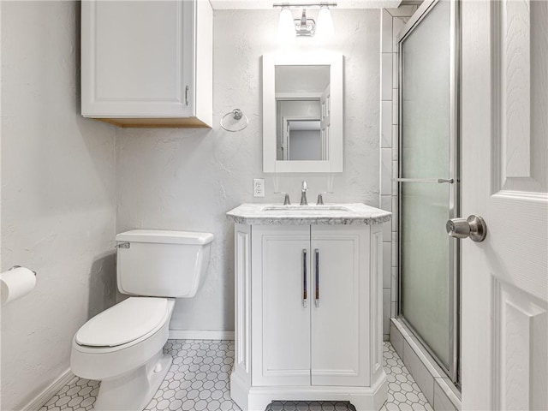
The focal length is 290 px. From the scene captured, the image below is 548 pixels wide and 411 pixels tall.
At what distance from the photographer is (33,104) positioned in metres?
1.28

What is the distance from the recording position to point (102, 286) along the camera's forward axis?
69.4 inches

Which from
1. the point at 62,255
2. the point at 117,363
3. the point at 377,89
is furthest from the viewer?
the point at 377,89

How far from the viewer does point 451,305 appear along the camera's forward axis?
49.3 inches

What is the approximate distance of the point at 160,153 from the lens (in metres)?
1.85

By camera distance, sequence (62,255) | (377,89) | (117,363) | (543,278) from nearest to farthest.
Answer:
(543,278) < (117,363) < (62,255) < (377,89)

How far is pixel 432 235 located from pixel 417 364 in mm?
645

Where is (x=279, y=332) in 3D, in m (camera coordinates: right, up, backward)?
(0.02, -0.56, -1.29)

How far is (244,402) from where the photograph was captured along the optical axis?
1302 millimetres

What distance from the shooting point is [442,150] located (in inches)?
52.5

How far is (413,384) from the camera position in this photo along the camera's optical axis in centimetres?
145

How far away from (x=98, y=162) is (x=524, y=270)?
6.29 feet

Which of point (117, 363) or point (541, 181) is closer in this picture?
point (541, 181)

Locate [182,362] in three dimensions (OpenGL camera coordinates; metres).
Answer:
(-0.52, -0.89, -1.64)

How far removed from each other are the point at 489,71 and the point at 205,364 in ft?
5.76

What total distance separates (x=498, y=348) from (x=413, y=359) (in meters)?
1.12

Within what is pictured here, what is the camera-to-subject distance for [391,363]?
5.31 feet

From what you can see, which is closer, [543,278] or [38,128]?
[543,278]

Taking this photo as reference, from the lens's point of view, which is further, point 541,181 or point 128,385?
point 128,385

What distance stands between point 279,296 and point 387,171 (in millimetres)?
1068

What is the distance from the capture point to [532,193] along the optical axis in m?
0.46

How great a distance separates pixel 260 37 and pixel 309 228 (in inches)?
51.1

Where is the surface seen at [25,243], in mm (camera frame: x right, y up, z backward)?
(-1071, -164, -1251)
